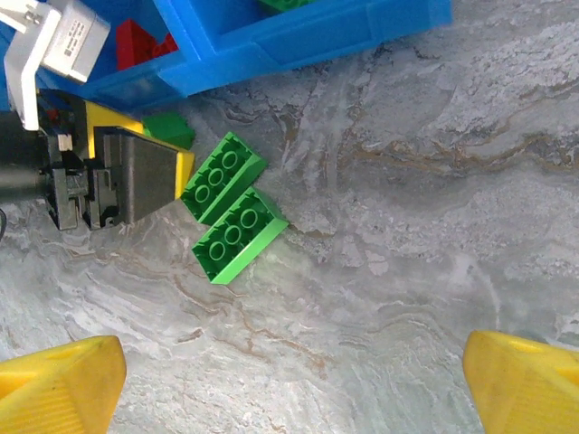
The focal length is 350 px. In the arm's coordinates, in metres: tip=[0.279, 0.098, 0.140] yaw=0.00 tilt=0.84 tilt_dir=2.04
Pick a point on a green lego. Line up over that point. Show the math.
Green lego: at (251, 223)
Going straight down, the gripper lands at: (391, 332)
Offset right in the picture ~ -0.084 m
Offset up in the picture ~ 0.071 m
Picture right, in the arm's axes = (cos(yaw), sin(yaw)) = (cos(0.00), sin(0.00)) = (1.000, 0.000)
Picture up, in the arm's axes = (-sin(yaw), cos(yaw)) = (0.000, 1.000)
Move = offset right * picture right + offset up * picture up = -0.084 * (1.000, 0.000) + 0.071 * (0.000, 1.000) = (-0.084, 0.071) m
New position = tip + move = (0.279, 0.098) + (-0.084, 0.071) = (0.195, 0.169) m
Length of the move = sqrt((-0.084)**2 + 0.071**2) = 0.110 m
Lined up to begin with (within 0.02 m)? 0.110 >= 0.02, so no
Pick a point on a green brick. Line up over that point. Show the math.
Green brick: at (167, 127)
Going straight down, the gripper lands at: (391, 332)
Offset right in the picture ~ -0.160 m
Offset up in the picture ~ 0.161 m
Picture right, in the arm's axes = (cos(yaw), sin(yaw)) = (cos(0.00), sin(0.00)) = (1.000, 0.000)
Picture up, in the arm's axes = (-sin(yaw), cos(yaw)) = (0.000, 1.000)
Move = offset right * picture right + offset up * picture up = -0.160 * (1.000, 0.000) + 0.161 * (0.000, 1.000) = (-0.160, 0.161) m
New position = tip + move = (0.279, 0.098) + (-0.160, 0.161) = (0.119, 0.259) m
Length of the move = sqrt((-0.160)**2 + 0.161**2) = 0.227 m
Lined up to begin with (within 0.02 m)? 0.227 >= 0.02, so no
